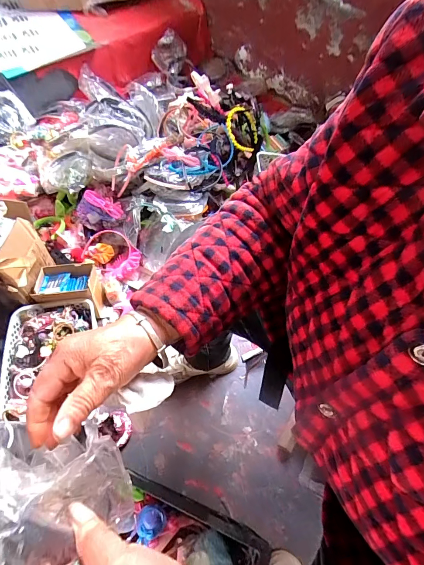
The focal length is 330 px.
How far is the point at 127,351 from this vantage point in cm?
27.7

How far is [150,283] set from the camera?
12.67 inches

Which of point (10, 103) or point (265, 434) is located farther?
point (10, 103)

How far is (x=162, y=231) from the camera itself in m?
0.897

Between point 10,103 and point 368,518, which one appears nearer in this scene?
point 368,518

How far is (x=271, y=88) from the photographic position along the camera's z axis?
1436 millimetres

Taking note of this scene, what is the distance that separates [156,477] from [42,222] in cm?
79.5

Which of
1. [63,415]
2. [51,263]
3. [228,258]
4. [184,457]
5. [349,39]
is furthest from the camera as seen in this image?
[349,39]

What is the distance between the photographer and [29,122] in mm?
1217

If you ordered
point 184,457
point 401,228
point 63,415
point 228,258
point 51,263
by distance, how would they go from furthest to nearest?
point 51,263 → point 184,457 → point 228,258 → point 63,415 → point 401,228

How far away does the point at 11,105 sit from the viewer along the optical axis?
1.197 m

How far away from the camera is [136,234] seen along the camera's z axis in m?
0.966

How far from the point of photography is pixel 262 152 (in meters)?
1.078

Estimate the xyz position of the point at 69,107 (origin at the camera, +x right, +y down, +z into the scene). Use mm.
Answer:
(-561, -686, 1297)

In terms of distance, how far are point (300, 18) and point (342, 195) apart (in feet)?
4.252

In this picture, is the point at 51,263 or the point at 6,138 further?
the point at 6,138

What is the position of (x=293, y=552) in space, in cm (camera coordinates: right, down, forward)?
(15.7, 51.8, 63.3)

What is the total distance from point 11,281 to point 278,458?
70.1 centimetres

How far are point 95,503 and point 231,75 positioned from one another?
165.9 centimetres

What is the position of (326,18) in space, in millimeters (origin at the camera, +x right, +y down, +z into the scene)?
(392, -904, 1131)

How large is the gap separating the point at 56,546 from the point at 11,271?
2.003 ft

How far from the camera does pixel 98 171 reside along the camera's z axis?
0.994 meters

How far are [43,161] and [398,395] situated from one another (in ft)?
4.143
